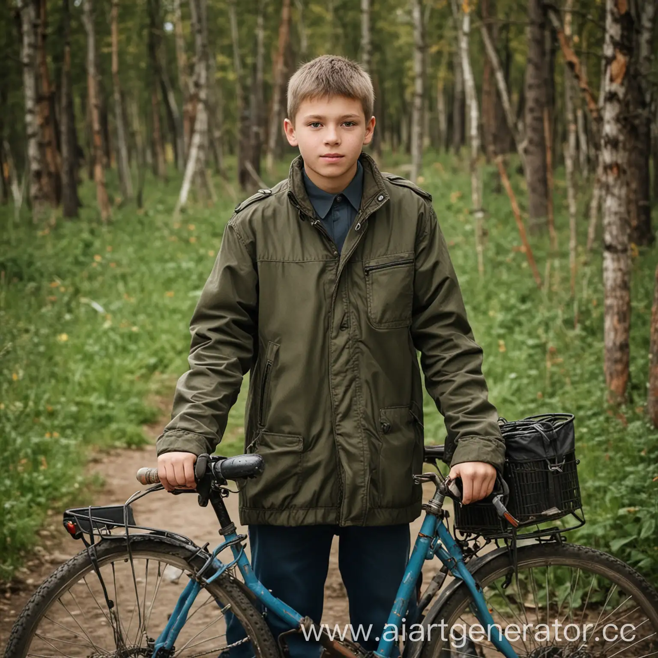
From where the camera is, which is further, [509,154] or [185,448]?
[509,154]

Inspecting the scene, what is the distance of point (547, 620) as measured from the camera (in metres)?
2.84

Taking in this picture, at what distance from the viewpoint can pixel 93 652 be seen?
103 inches

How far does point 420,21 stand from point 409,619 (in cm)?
1913

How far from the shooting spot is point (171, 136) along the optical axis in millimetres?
43000

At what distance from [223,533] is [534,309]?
7.17 m

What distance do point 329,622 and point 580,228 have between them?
39.3 feet

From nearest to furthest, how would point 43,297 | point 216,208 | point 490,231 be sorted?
point 43,297 → point 490,231 → point 216,208

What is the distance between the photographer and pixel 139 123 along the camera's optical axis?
3919cm

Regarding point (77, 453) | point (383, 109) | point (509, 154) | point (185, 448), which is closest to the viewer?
point (185, 448)

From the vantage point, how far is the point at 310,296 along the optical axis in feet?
8.04

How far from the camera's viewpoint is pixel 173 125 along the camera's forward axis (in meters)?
32.9

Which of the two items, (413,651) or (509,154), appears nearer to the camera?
(413,651)

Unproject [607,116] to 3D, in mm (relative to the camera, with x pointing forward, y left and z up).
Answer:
(6035, -2135, 1628)

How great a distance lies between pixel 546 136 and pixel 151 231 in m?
10.4

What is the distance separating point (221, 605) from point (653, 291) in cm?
776

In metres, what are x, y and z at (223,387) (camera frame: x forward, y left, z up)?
(2.48, 0.33, -0.18)

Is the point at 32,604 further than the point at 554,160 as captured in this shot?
No

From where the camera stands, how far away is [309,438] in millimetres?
2461

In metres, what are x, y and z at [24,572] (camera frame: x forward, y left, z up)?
(4.55, 1.76, -1.41)

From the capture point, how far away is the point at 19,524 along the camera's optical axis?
187 inches

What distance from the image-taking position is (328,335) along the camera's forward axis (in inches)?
96.7

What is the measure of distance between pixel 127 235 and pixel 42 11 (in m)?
5.37
